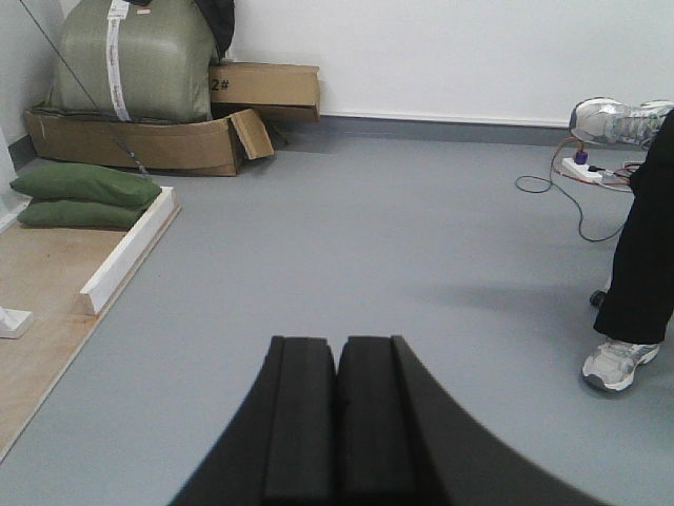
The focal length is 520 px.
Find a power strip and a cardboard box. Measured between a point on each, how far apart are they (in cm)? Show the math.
Power strip: pixel (576, 171), depth ≈ 241.0 cm
Cardboard box: pixel (284, 92), depth ≈ 239.0 cm
Offset across the image ≈ 138.6 cm
Depth offset = 241.0 - 239.0 = 2.0 cm
Total distance = √(offset across the image² + depth offset²) = √(138.6² + 2.0²) = 138.6 cm
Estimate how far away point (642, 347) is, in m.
1.337
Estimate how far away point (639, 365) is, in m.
1.394
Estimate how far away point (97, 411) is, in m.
1.237
